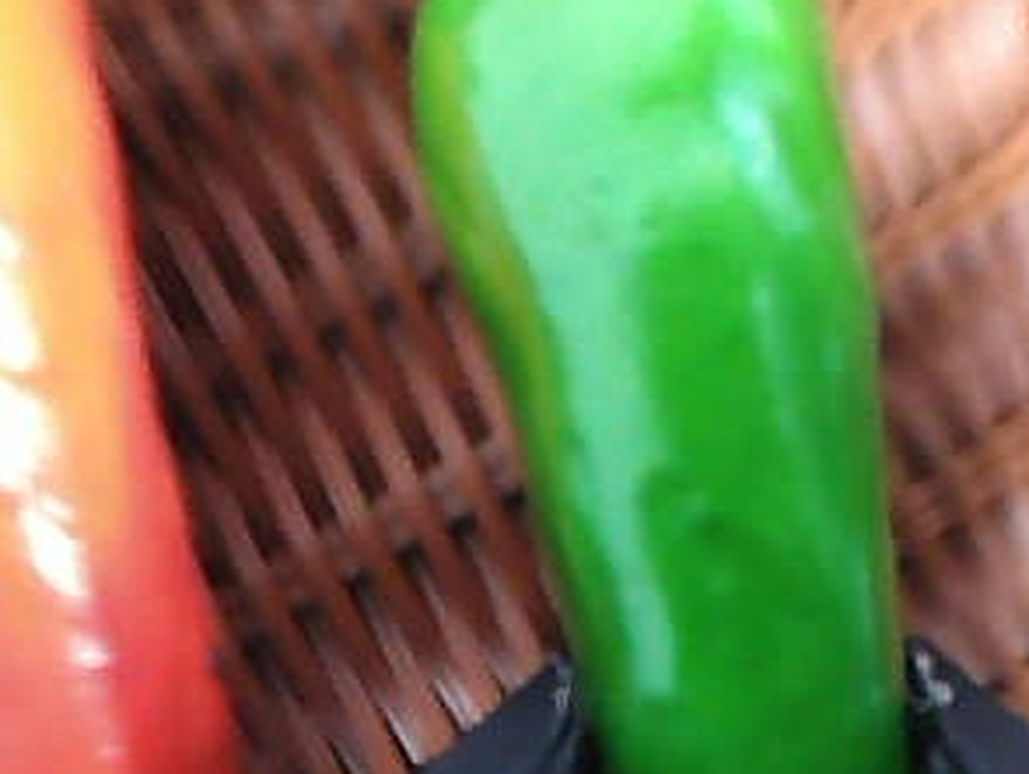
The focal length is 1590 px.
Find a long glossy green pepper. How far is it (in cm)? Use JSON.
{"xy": [635, 162], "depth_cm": 10.7}
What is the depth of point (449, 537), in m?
0.16
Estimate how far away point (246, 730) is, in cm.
15.7
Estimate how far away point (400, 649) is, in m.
0.16
